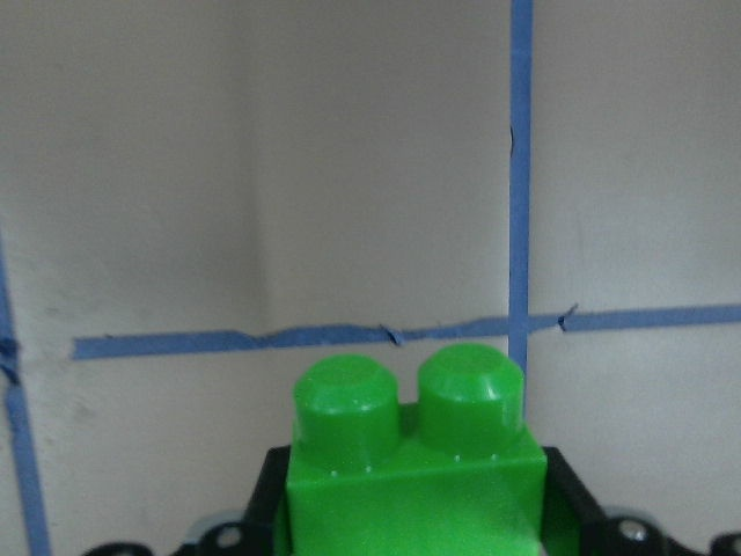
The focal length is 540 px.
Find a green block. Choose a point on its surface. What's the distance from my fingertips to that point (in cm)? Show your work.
Where the fingertips would meet: at (413, 475), depth ≈ 16.0 cm
Green block: at (435, 475), depth ≈ 12.7 cm
Ahead = object depth - fingertip depth = 12.7 - 16.0 = -3.3 cm
Right of the fingertips ≈ 0.3 cm
Down from the fingertips ≈ -1.2 cm
Distance = sqrt(ahead^2 + right^2 + down^2) = sqrt((-3.3)^2 + 0.3^2 + (-1.2)^2) = 3.5 cm
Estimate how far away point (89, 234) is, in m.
0.235
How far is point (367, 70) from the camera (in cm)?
23.7
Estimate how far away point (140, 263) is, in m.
0.240
